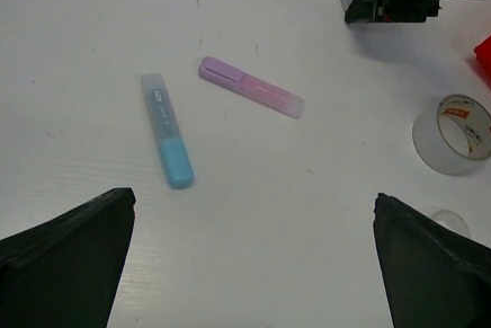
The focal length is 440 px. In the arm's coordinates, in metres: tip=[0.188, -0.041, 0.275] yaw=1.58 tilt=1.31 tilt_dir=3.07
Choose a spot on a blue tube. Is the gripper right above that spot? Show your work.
Blue tube: at (168, 145)
Spot straight below the gripper: (168, 287)
Gap right in the picture ≈ -0.015 m
Gap up in the picture ≈ 0.125 m
Picture right, in the arm's axes = (cos(yaw), sin(yaw)) = (cos(1.58), sin(1.58)) = (-0.009, 1.000)
Picture up, in the arm's axes = (-sin(yaw), cos(yaw)) = (-1.000, -0.009)
Move = gap right × picture right + gap up × picture up = -0.015 × (-0.009, 1.000) + 0.125 × (-1.000, -0.009) = (-0.125, -0.016) m
Target = tip + move = (0.188, -0.041) + (-0.125, -0.016) = (0.063, -0.057) m
Distance to move = √((-0.125)² + (-0.016)²) = 0.126 m
Lined up (within 0.02 m)? 0.126 ≥ 0.02, so no
